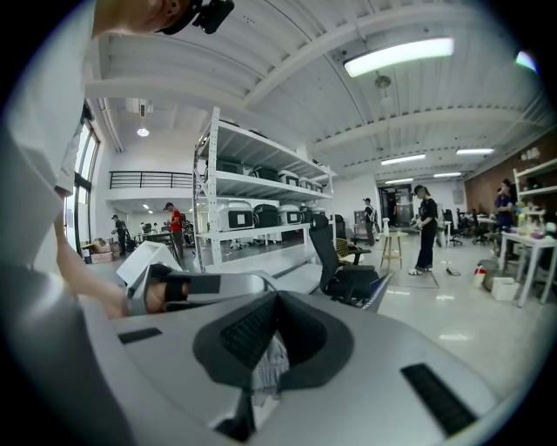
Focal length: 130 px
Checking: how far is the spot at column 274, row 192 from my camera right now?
1.53 m
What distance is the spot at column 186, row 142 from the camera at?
4.74 m
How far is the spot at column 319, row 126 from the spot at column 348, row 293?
2.85 m
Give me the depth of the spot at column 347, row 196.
4.85 m
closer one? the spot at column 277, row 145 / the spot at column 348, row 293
the spot at column 348, row 293
